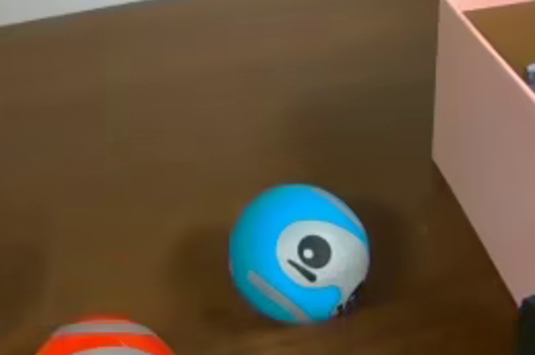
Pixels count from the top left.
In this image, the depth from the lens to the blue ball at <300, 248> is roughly 0.26 m.
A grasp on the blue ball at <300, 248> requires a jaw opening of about 0.05 m.
